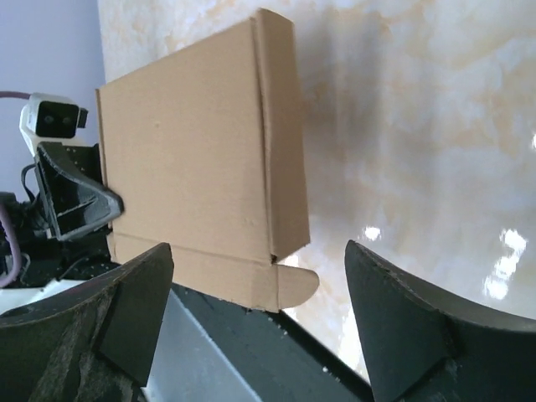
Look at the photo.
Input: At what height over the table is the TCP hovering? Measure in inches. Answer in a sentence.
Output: The tips are 4.1 inches up.
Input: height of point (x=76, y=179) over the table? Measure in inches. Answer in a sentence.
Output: It's 5.5 inches up.
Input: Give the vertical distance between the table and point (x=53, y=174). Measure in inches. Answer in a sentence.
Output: It's 6.0 inches up.
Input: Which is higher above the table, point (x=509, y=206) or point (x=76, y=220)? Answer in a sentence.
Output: Point (x=76, y=220) is higher.
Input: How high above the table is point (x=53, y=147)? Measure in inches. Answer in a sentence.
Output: Its height is 5.8 inches.
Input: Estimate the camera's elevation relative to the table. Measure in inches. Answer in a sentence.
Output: The camera is at 7.5 inches.
